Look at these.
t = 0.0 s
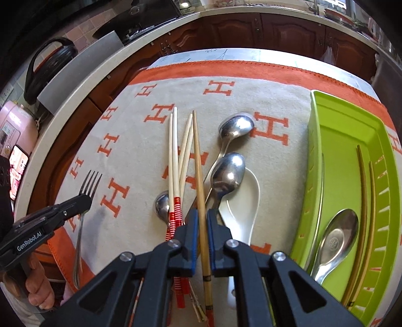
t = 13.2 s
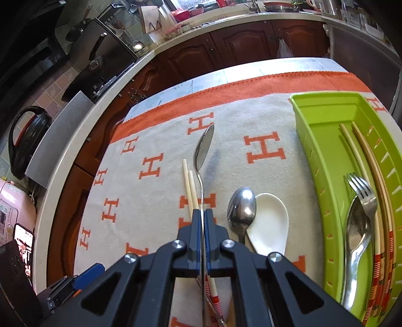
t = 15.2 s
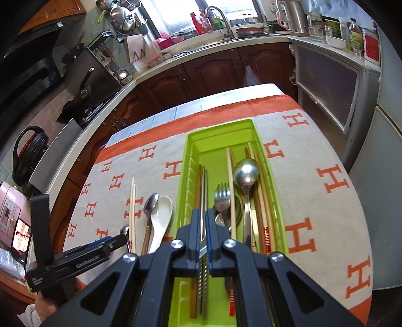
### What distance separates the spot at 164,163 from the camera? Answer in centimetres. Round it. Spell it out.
thirty-two centimetres

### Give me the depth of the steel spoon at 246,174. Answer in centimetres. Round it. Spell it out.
twenty-one centimetres

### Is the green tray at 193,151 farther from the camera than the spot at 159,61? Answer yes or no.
no

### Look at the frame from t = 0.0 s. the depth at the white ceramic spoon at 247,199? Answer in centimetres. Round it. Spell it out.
fourteen centimetres

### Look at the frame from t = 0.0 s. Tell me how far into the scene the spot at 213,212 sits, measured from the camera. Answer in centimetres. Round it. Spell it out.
eleven centimetres

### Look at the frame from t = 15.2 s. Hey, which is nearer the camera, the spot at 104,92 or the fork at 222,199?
the fork at 222,199

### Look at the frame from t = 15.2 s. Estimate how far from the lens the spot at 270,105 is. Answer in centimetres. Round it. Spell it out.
thirty-two centimetres

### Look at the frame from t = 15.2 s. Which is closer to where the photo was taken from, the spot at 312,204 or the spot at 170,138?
the spot at 312,204

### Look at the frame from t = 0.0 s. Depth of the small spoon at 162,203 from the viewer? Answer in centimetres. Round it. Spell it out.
sixteen centimetres

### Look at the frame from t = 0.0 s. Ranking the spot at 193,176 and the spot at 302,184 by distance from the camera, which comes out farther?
the spot at 193,176

